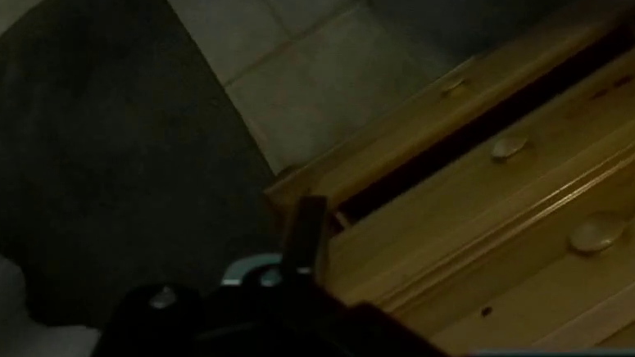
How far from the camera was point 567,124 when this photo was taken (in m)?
0.605

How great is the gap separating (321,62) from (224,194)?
0.287m

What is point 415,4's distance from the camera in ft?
3.137

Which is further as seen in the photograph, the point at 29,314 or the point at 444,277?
the point at 29,314

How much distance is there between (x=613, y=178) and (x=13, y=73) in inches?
35.96

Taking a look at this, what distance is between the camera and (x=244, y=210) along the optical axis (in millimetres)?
1079

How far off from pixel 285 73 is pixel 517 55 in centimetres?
38.1

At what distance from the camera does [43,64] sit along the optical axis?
100.4cm

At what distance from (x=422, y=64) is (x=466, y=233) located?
491mm

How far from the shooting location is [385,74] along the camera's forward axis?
98.9 centimetres

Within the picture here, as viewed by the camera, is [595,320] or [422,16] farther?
[422,16]

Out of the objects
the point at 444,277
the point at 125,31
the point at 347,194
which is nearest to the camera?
the point at 444,277

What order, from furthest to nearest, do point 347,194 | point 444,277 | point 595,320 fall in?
point 347,194 > point 444,277 > point 595,320

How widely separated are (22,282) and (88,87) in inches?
14.00

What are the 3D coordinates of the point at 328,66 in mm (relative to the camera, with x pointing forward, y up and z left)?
(990, 186, -18)

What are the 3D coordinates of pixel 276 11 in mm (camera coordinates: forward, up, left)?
(974, 273, 66)

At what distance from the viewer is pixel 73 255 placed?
1.114m

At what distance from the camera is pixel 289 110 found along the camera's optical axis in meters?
1.012

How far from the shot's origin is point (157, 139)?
3.402 ft

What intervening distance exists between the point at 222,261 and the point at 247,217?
100 millimetres

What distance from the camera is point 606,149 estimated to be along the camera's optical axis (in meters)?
0.530

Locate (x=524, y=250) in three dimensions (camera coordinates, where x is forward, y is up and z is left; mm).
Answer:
(513, -63, -181)

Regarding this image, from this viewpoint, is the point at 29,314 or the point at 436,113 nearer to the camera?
the point at 436,113
